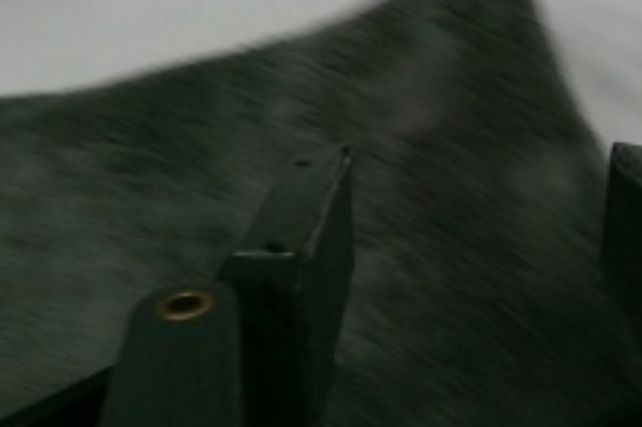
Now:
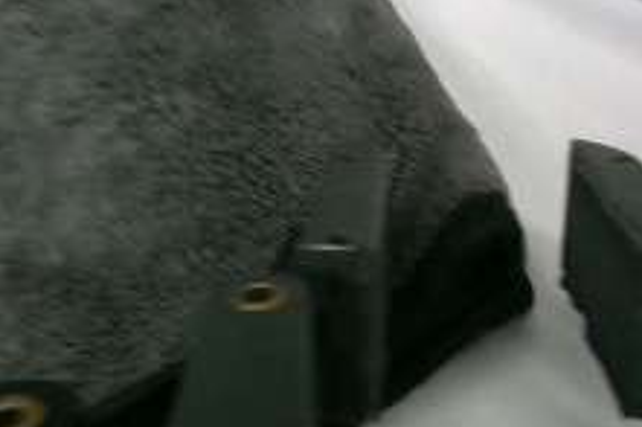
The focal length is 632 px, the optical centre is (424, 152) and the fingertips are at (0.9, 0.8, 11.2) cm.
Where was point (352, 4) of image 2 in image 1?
[582, 168]
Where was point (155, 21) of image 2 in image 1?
[421, 162]
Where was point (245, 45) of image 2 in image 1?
[498, 195]
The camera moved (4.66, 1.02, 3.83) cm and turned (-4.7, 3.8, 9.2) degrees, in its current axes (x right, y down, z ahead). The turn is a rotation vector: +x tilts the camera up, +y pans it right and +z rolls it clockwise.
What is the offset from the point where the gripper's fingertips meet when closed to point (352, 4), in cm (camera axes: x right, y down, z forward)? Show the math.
Same point in image 1: (582, 168)
Lens distortion: small
With the camera's turn undone = (582, 168) rotated by (4.7, -3.8, -9.2) degrees = (535, 95)
Parallax in x = 535 - 352 = 183 px
Pixels from centre = 535 - 424 = 111 px
Depth = (focal length * move right - pixels from centre * move ahead) / parallax = (632 * 4.66 - 111 * 3.83) / 183 = (2945.12 - 425.13) / 183 = 2519.99 / 183 = 13.8 cm
Right of the camera = (x - centre x) * depth / focal length = (352 - 424) * 13.8 / 632 = -1.6 cm
Down from the camera = (y - centre y) * depth / focal length = (4 - 152) * 13.8 / 632 = -3.2 cm
Offset = (right, down, depth) - fingertips = (-1.6, -3.2, 13.8) - (0.9, 0.8, 11.2) = (-2.5, -4.0, 2.6) cm
If I closed now, would that point be between the fingertips? no
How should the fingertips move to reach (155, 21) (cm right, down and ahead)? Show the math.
Same point in image 1: (421, 162)
Lens distortion: small
With the camera's turn undone = (421, 162) rotated by (4.7, -3.8, -9.2) degrees = (377, 114)
Parallax in x = 377 - 155 = 222 px
Pixels from centre = 377 - 424 = -47 px
Depth = (focal length * move right - pixels from centre * move ahead) / parallax = (632 * 4.66 - (-47) * 3.83) / 222 = (2945.12 - (-180.01)) / 222 = 3125.13 / 222 = 14.1 cm
Right of the camera = (x - centre x) * depth / focal length = (155 - 424) * 14.1 / 632 = -6.0 cm
Down from the camera = (y - centre y) * depth / focal length = (21 - 152) * 14.1 / 632 = -2.9 cm
Offset = (right, down, depth) - fingertips = (-6.0, -2.9, 14.1) - (0.9, 0.8, 11.2) = (-6.9, -3.7, 2.9) cm
If I closed now, would that point be between the fingertips? no
